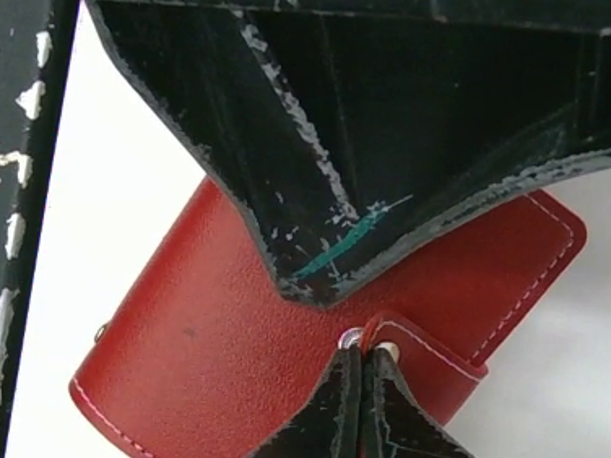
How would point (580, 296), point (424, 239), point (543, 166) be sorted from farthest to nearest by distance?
point (580, 296)
point (424, 239)
point (543, 166)

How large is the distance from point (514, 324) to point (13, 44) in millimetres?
134

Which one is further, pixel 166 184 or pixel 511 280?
pixel 166 184

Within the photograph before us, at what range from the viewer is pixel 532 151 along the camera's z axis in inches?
3.34

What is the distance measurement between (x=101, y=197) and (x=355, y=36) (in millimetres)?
106

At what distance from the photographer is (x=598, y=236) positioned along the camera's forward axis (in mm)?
173

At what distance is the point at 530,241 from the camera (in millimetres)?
146

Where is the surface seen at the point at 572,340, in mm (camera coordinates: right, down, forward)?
(70, 29, 177)

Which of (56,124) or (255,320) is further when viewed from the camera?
(56,124)

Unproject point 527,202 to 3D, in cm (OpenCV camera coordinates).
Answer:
(4.7, -0.6, 14.5)

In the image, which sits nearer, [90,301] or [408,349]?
[408,349]

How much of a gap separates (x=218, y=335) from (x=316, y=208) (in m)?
0.050

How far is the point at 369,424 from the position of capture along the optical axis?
98 millimetres

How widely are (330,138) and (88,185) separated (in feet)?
0.315

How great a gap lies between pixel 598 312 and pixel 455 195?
97mm

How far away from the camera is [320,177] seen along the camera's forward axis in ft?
0.378

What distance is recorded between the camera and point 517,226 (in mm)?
146

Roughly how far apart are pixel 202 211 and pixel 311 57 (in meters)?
0.071

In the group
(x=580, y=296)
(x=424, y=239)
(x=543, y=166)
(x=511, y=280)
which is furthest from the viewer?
(x=580, y=296)

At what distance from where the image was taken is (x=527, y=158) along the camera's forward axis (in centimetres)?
8.5

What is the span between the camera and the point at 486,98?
0.294ft

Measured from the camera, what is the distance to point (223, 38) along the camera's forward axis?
10.1 cm

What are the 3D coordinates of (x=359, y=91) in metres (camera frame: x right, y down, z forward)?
(0.008, -0.019, 0.099)
